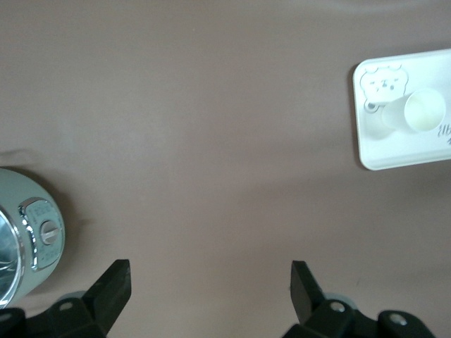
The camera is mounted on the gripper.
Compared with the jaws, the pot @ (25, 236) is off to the left.
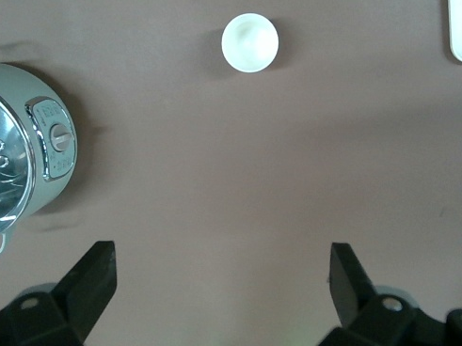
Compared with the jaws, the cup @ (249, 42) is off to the right.
